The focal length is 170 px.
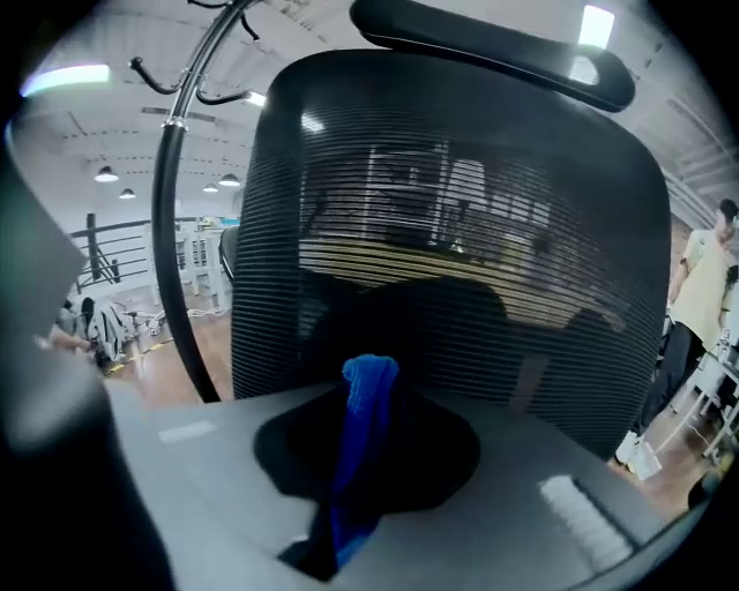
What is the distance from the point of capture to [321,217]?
13.7cm

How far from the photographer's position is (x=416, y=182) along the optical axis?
0.408ft

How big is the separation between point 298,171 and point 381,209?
0.089 metres

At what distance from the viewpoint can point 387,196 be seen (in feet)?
0.421

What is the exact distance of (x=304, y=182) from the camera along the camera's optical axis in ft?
0.450

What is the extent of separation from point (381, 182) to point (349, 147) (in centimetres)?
5.0

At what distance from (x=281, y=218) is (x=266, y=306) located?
8.0 centimetres

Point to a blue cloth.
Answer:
(353, 486)

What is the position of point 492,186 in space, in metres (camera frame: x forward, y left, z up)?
(0.114, -0.100, 0.088)

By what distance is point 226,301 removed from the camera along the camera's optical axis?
158.8 cm

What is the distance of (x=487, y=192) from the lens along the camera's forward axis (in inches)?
4.54

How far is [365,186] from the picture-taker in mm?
130

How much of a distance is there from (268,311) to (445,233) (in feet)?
0.531

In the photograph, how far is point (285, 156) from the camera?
0.451ft

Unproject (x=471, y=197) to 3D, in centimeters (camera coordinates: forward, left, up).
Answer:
(11.8, -8.0, 7.5)
